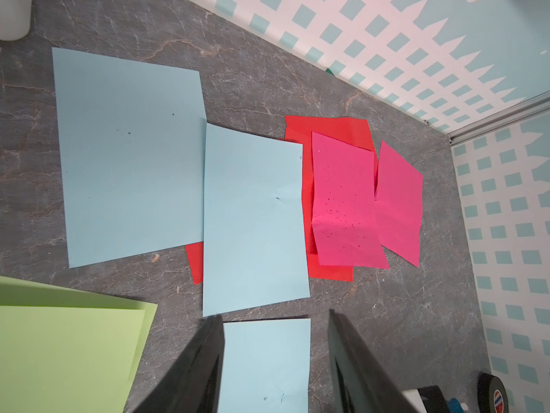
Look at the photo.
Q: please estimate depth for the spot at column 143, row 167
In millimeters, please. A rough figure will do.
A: That's 250 mm.
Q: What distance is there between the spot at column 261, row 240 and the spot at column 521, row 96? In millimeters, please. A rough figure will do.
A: Around 722 mm.
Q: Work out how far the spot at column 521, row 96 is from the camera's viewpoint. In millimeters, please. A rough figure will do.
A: 554 mm from the camera.
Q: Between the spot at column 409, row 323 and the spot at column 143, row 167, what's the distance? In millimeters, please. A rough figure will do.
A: Looks like 484 mm.
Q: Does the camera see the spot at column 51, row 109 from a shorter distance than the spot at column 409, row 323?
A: Yes
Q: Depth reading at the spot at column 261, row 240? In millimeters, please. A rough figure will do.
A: Its depth is about 305 mm.
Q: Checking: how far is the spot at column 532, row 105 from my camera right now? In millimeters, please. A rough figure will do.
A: Approximately 562 mm.
